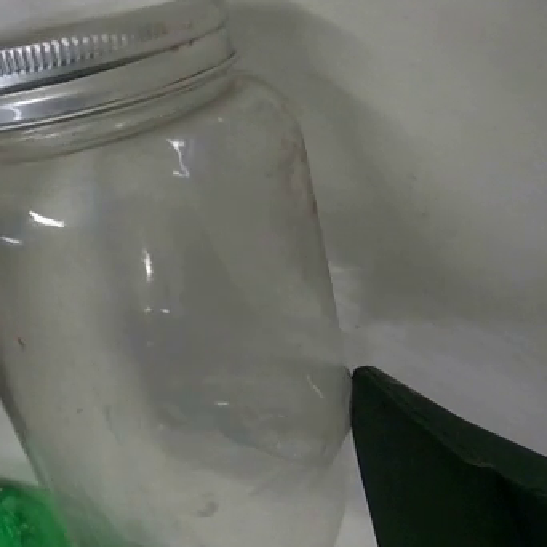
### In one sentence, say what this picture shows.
The picture shows a see-through jar with a silver lid on a pale surface, with a dark gripper finger at its side and a bit of something green in the corner.

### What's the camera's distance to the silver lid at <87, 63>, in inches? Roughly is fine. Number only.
4

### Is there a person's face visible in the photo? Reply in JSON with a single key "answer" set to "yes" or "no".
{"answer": "no"}

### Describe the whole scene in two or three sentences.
A clear, empty-looking jar with a silver screw-on lid takes up the left side of the view, against a plain whitish-grey surface. A dark, pointed gripper finger reaches in from the lower right and meets the jar's side. Part of a bright green object shows in the bottom left corner.

